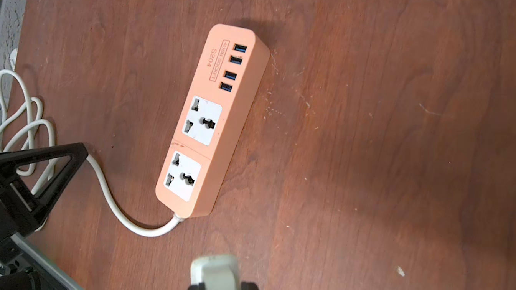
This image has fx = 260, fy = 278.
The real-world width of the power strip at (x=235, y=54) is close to 55 millimeters.
